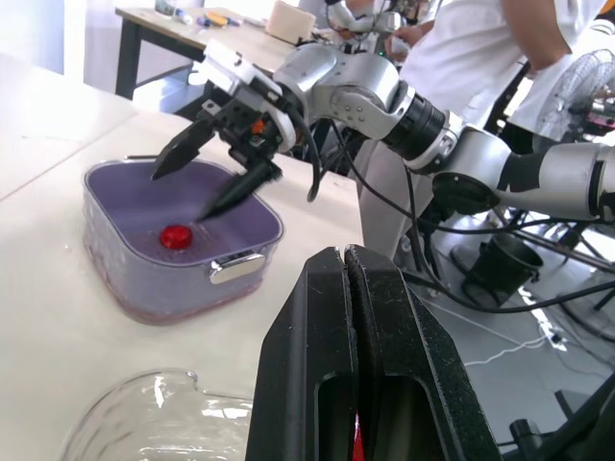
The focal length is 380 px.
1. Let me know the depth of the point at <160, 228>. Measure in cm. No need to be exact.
38 cm or so.
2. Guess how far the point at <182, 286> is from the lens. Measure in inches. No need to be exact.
Approximately 11 in.
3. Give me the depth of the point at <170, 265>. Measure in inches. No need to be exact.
The camera is 11 in from the point at <170, 265>.
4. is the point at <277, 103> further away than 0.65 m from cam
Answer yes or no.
No.
